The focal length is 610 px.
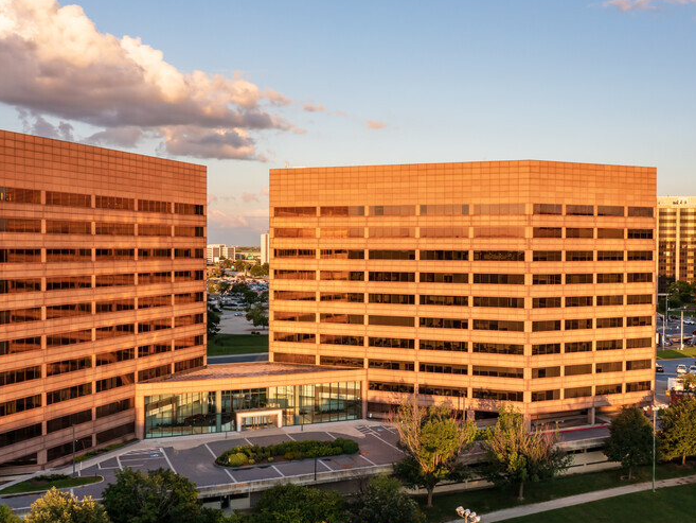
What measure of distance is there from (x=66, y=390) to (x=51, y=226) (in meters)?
19.9

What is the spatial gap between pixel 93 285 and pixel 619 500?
6962 cm

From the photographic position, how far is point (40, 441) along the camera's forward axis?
2781 inches

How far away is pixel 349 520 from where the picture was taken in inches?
2215

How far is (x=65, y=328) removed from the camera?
245 ft

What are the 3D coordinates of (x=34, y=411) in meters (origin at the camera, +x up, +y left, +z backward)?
(-17.13, 35.88, -70.38)

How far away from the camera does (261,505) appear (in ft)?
195

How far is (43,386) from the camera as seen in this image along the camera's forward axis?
71.6 m

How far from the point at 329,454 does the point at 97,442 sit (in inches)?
1184

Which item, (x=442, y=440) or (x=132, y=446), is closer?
(x=442, y=440)

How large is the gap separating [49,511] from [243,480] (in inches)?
963

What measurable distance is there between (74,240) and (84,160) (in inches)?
395

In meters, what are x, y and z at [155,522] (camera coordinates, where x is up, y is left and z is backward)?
(-22.92, 16.91, -53.62)

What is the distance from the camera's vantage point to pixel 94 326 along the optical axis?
78316mm

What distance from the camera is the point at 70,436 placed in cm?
7428

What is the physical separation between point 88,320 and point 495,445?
52379 millimetres

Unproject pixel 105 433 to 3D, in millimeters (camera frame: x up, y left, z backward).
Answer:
(-22279, 31410, -79408)

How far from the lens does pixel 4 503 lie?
60666mm

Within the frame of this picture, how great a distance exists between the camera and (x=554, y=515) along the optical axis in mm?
66427
